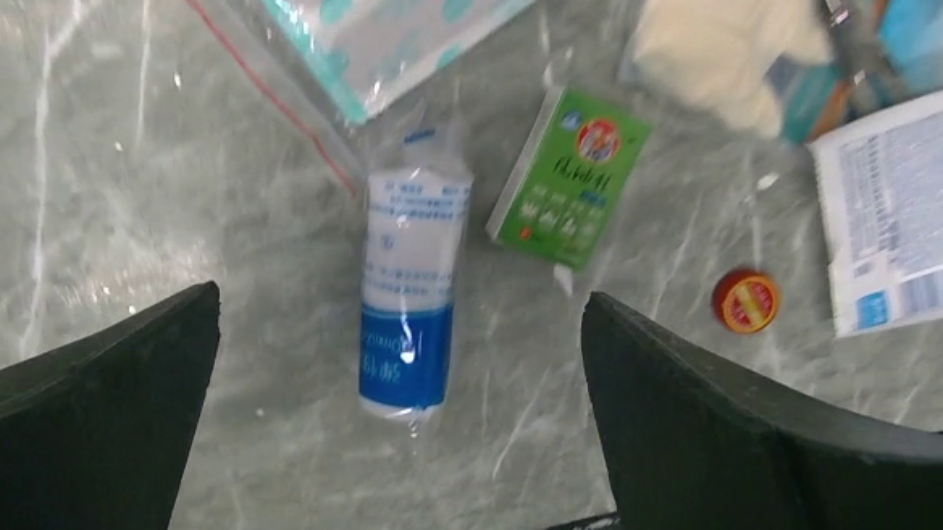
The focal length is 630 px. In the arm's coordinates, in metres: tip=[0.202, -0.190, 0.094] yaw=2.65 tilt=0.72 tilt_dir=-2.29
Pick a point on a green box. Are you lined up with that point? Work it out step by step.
Green box: pixel (572, 172)
Spot straight below the gripper: (373, 249)
Error right in the picture: about 0.068 m
Error up in the picture: about 0.023 m
Picture right, in the arm's axes = (cos(yaw), sin(yaw)) = (cos(2.65), sin(2.65)) = (-0.882, 0.472)
Picture up, in the arm's axes = (-sin(yaw), cos(yaw)) = (-0.472, -0.882)
Move = error right * picture right + error up * picture up = 0.068 * (-0.882, 0.472) + 0.023 * (-0.472, -0.882) = (-0.071, 0.012) m
Target = tip + move = (0.202, -0.190) + (-0.071, 0.012) = (0.131, -0.178) m
Length of the move = sqrt((-0.071)^2 + 0.012^2) = 0.072 m
Lined up (within 0.02 m)? 0.072 >= 0.02, so no
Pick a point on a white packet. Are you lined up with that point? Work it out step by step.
White packet: pixel (880, 165)
Spot straight below the gripper: (373, 249)
Error right in the picture: about 0.180 m
Error up in the picture: about 0.026 m
Picture right, in the arm's axes = (cos(yaw), sin(yaw)) = (cos(2.65), sin(2.65)) = (-0.882, 0.472)
Picture up, in the arm's axes = (-sin(yaw), cos(yaw)) = (-0.472, -0.882)
Move = error right * picture right + error up * picture up = 0.180 * (-0.882, 0.472) + 0.026 * (-0.472, -0.882) = (-0.171, 0.062) m
Target = tip + move = (0.202, -0.190) + (-0.171, 0.062) = (0.031, -0.128) m
Length of the move = sqrt((-0.171)^2 + 0.062^2) = 0.182 m
Lined up (within 0.02 m)? 0.182 >= 0.02, so no
